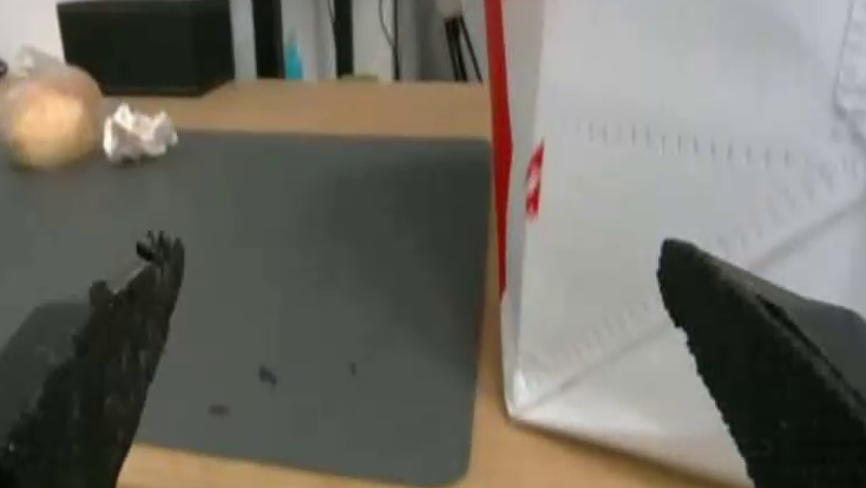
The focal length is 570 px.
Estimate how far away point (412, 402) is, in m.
0.26
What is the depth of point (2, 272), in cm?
37.4
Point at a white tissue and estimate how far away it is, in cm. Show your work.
Location: (137, 136)
Edge pixels: (102, 135), (172, 126)
Size in pixels = √((172 - 102)² + (135 - 126)²) = 71 px
Real size ≈ 6.1 cm
Distance = focal length × real size / size in pixels = 570 × 6.1 / 71 = 49.0 cm
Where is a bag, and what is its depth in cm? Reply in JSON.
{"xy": [712, 2], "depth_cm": 18.0}
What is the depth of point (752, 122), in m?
0.18
